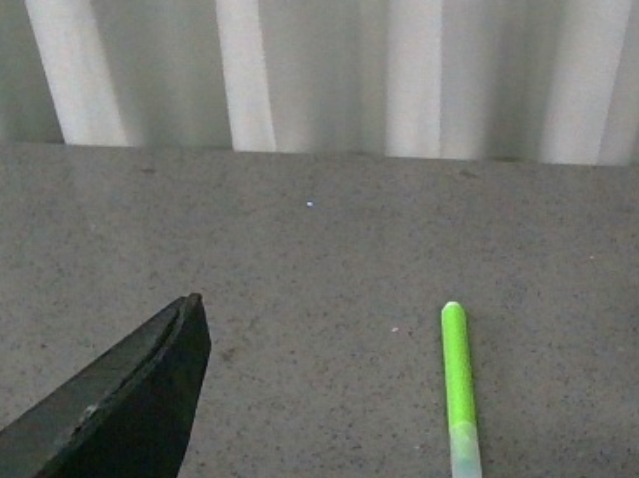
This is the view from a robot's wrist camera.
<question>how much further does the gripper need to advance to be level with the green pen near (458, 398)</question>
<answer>Close to 8.2 in.</answer>
